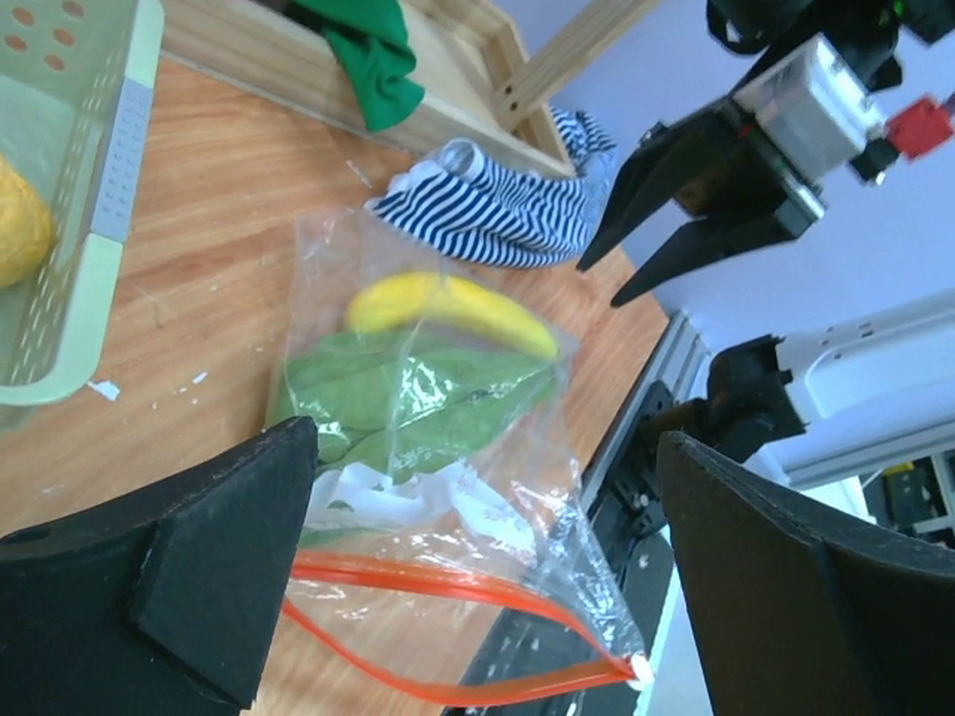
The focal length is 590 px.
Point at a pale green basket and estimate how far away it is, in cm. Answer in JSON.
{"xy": [78, 58], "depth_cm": 27.3}
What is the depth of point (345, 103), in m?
0.426
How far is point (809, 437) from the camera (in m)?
0.798
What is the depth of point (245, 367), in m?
0.304
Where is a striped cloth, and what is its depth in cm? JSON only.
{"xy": [482, 212], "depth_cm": 47.5}
